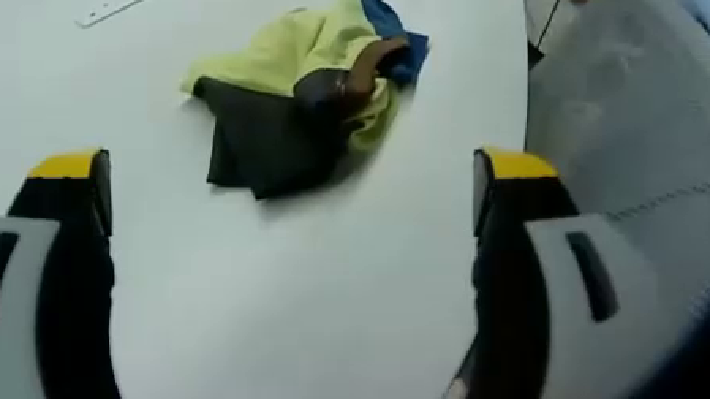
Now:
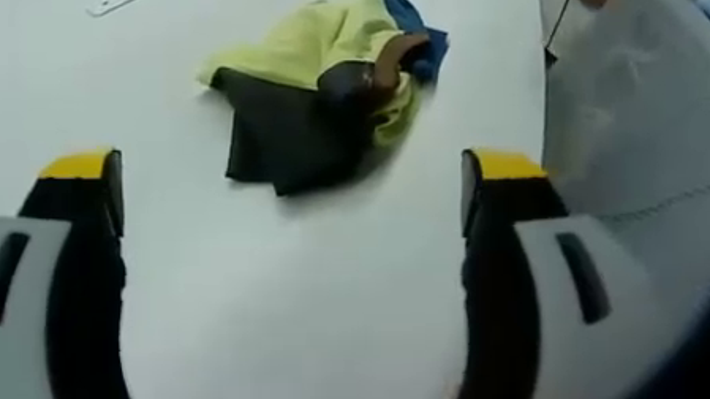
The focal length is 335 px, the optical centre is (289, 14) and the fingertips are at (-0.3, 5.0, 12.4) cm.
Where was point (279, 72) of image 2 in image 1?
[257, 80]
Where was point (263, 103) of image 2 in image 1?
[240, 111]
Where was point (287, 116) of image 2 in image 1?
[261, 125]
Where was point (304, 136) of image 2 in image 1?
[279, 143]
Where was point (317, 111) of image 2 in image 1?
[294, 118]
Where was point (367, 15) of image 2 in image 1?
[345, 21]
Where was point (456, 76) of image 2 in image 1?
[437, 79]
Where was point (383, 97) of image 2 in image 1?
[358, 103]
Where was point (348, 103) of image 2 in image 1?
[320, 110]
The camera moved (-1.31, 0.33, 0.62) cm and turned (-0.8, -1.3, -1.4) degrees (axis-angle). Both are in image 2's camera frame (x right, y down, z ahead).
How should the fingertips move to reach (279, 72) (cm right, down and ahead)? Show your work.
Same point in image 1: (257, 80)
Lens distortion: small
Without the rotation = (257, 80) rotated by (0.8, 1.3, 1.4) degrees = (263, 74)
Disparity in x = 263 - 279 = -16 px
Pixels from centre = 263 - 289 = -26 px
Depth = (focal length * move right - pixels from centre * move ahead) / disparity = (335 * (-1.31) - (-26) * 0.62) / (-16) = (-438.85 - (-16.12)) / (-16) = -422.73 / (-16) = 26.4 cm
Right of the camera = (x - centre x) * depth / focal length = (279 - 289) * 26.4 / 335 = -0.8 cm
Down from the camera = (y - centre y) * depth / focal length = (72 - 14) * 26.4 / 335 = 4.6 cm
Offset = (right, down, depth) - fingertips = (-0.8, 4.6, 26.4) - (-0.3, 5.0, 12.4) = (-0.5, -0.4, 14.0) cm
Is that point where the fingertips would close? no
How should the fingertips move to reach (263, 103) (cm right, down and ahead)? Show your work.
Same point in image 1: (240, 111)
Lens distortion: too large to triangulate
Depth: about 25.1 cm
Right of the camera: about -2.0 cm
Down from the camera: about 6.9 cm
Offset = (right, down, depth) - fingertips = (-2.0, 6.9, 25.1) - (-0.3, 5.0, 12.4) = (-1.7, 1.9, 12.7) cm
Is that point where the fingertips would close? no
